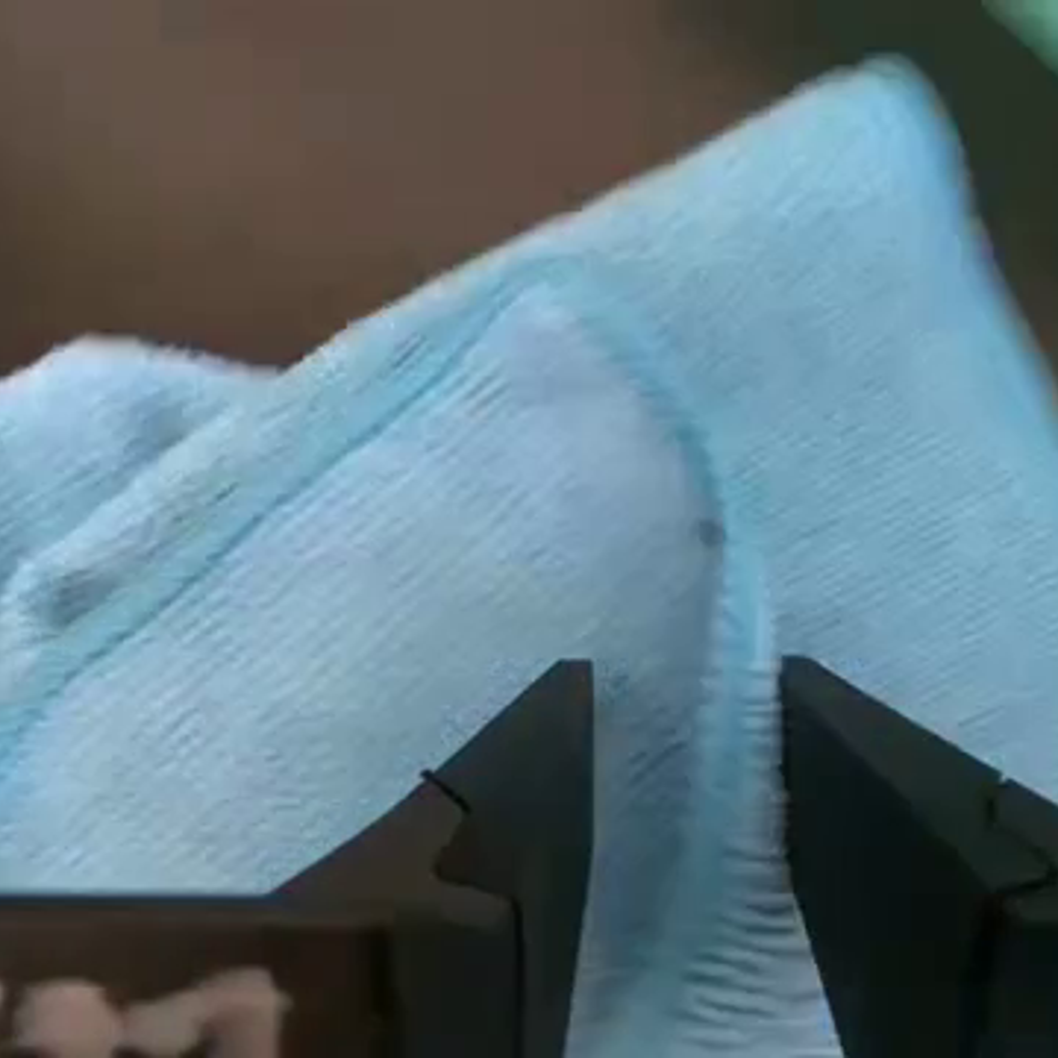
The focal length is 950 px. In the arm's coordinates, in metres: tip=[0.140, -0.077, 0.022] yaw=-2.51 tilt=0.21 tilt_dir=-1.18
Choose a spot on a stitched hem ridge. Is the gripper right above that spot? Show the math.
Stitched hem ridge: at (736, 636)
Spot straight below the gripper: (671, 684)
Offset right in the picture ≈ 0.008 m
Offset up in the picture ≈ 0.005 m
Picture right, in the arm's axes = (cos(yaw), sin(yaw)) = (cos(-2.51), sin(-2.51)) = (-0.807, -0.590)
Picture up, in the arm's axes = (-sin(yaw), cos(yaw)) = (0.590, -0.807)
Move = offset right * picture right + offset up * picture up = 0.008 * (-0.807, -0.590) + 0.005 * (0.590, -0.807) = (-0.004, -0.009) m
New position = tip + move = (0.140, -0.077) + (-0.004, -0.009) = (0.136, -0.086) m
Distance to move = sqrt((-0.004)^2 + (-0.009)^2) = 0.010 m
Lined up (within 0.02 m)? 0.010 < 0.02, so yes
